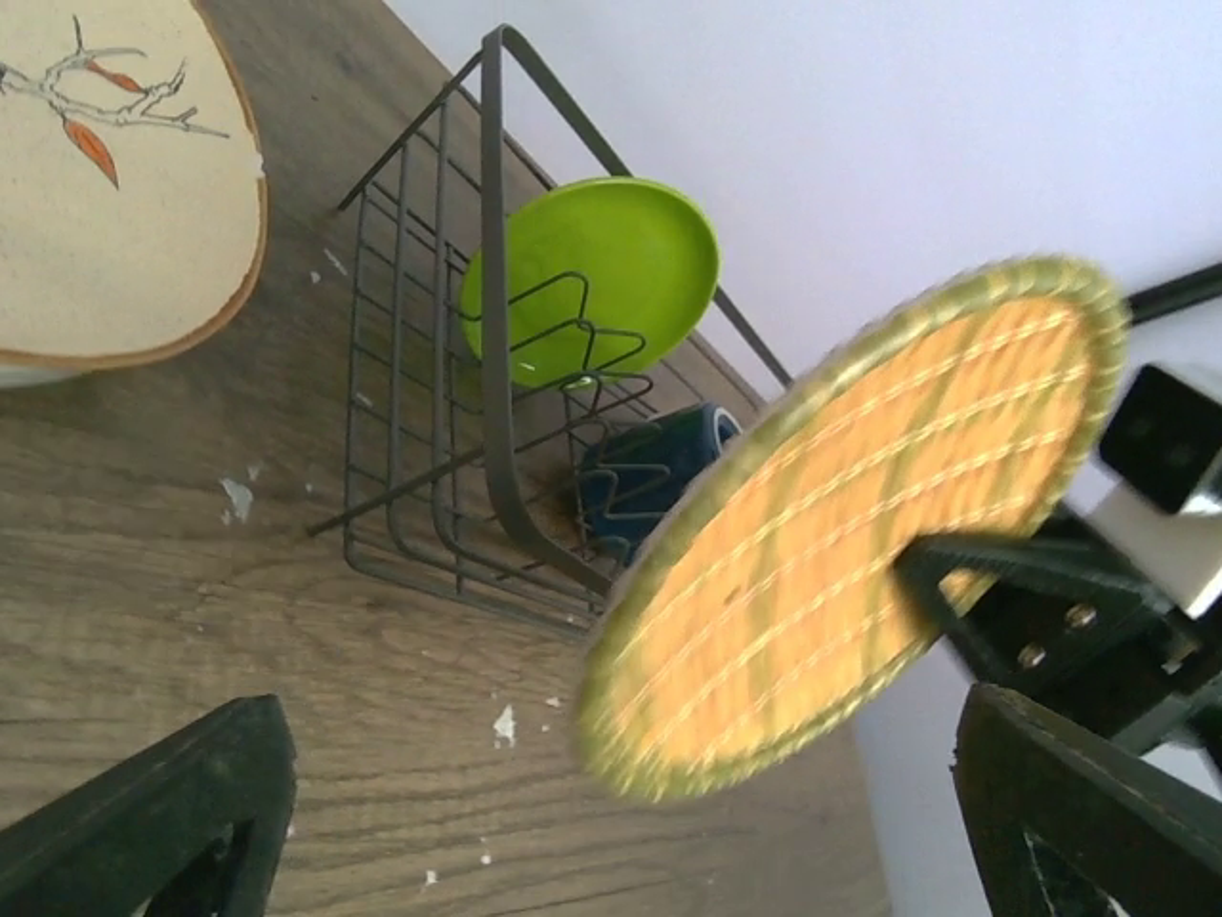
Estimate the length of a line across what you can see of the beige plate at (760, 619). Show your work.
True size ≈ 15.8 cm
Edge pixels: (605, 780), (1095, 270)
Apparent size = sqrt((1095 - 605)^2 + (780 - 270)^2) = 707 px
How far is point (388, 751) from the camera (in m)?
0.29
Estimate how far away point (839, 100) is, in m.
0.59
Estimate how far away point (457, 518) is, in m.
0.37
